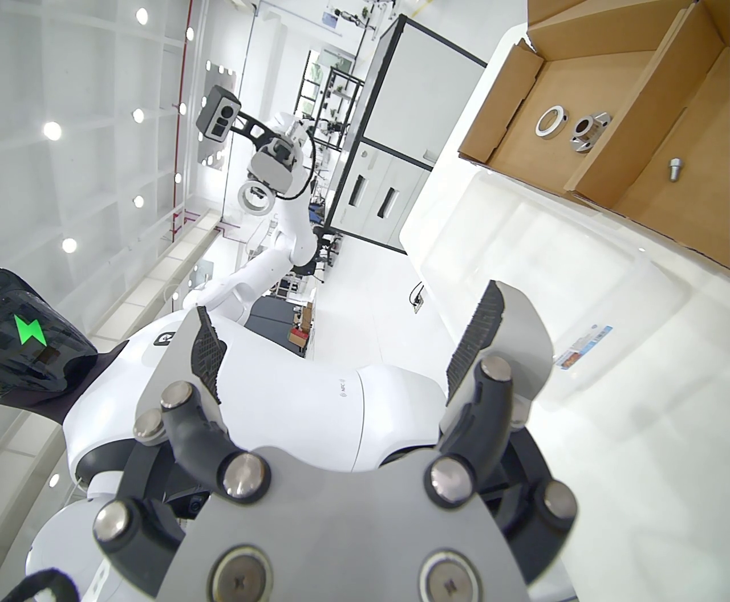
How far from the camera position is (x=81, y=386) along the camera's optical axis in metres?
0.422

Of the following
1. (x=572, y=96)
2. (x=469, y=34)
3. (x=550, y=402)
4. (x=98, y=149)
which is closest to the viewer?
(x=550, y=402)

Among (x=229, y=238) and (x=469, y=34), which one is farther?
(x=229, y=238)

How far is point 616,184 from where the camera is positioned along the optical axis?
0.286m

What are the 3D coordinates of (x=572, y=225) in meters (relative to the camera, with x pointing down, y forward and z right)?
(-0.088, 0.352, 0.305)

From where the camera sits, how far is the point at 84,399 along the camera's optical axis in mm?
384

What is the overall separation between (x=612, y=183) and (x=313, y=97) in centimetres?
699.8

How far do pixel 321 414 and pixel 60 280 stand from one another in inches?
241.69

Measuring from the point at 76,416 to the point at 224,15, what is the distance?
7.833 meters

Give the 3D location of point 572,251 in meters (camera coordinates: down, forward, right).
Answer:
(-0.051, 0.344, 0.296)

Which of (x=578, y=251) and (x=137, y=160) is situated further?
(x=137, y=160)

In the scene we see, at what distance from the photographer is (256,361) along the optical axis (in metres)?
0.470

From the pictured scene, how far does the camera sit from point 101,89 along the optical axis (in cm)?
410.6

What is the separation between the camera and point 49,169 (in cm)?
370.7

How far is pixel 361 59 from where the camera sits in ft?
17.733

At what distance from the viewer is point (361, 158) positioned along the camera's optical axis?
1.045 m

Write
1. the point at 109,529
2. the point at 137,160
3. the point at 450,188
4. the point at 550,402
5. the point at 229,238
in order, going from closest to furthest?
1. the point at 109,529
2. the point at 550,402
3. the point at 450,188
4. the point at 137,160
5. the point at 229,238

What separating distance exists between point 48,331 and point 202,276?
708.2cm

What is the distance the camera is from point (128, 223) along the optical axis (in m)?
5.466

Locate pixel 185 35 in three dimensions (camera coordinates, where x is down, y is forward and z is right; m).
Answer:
(-5.267, 5.311, -3.326)

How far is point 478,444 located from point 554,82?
634mm

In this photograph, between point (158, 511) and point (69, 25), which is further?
point (69, 25)

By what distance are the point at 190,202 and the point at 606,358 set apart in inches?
324.33
